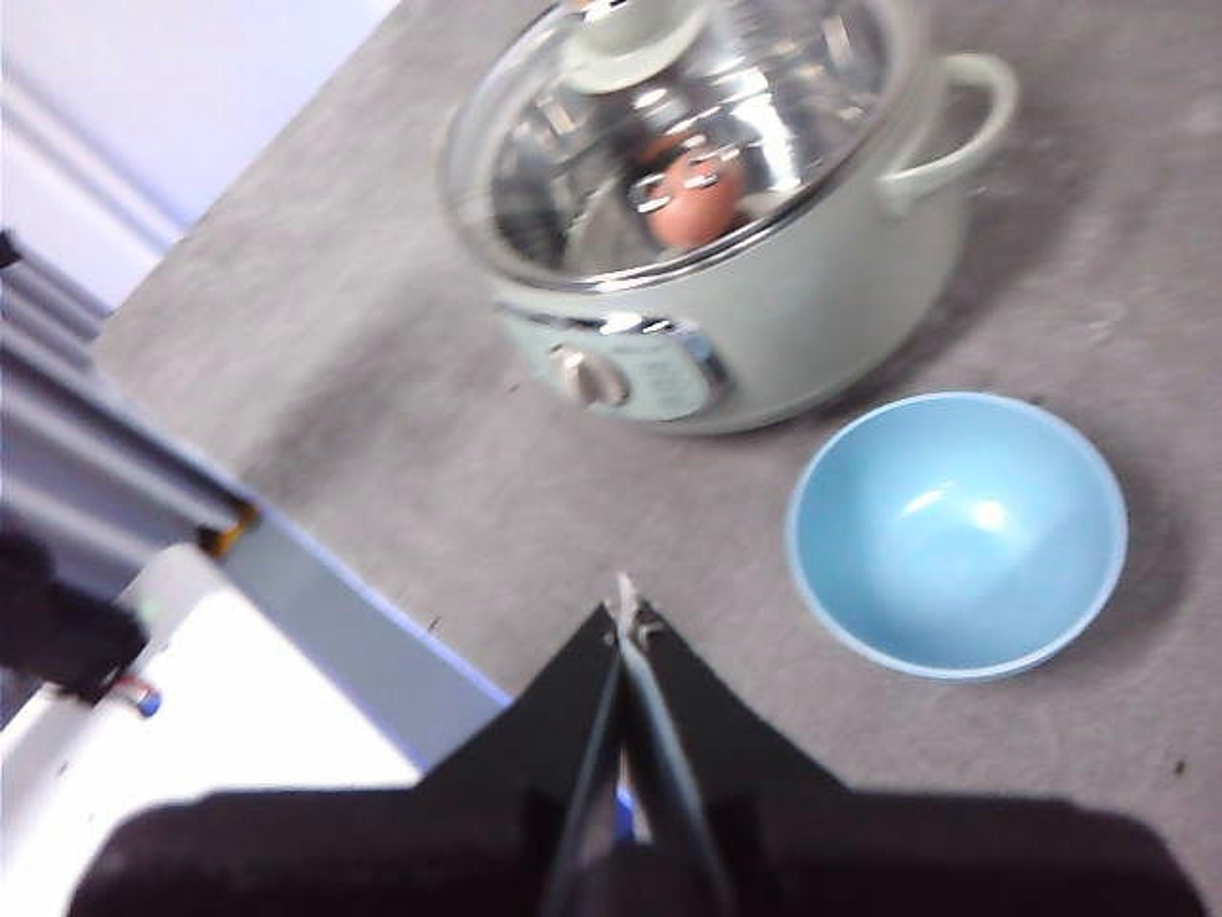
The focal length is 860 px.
Assuming the round knob stays put, should the brownish-orange egg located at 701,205 be carried down or up in the picture to reach it?
Options: up | down
=> down
For the lid located at 638,134 to reach the location of the brownish-orange egg located at 701,205, what distances along the camera's left/right, up/down and forward/back are needed?
Options: left 3.1 cm; up 5.8 cm; back 6.1 cm | right 3.1 cm; down 5.8 cm; back 6.1 cm | left 3.1 cm; down 5.8 cm; back 6.1 cm | right 3.1 cm; up 5.8 cm; back 6.1 cm
=> right 3.1 cm; down 5.8 cm; back 6.1 cm
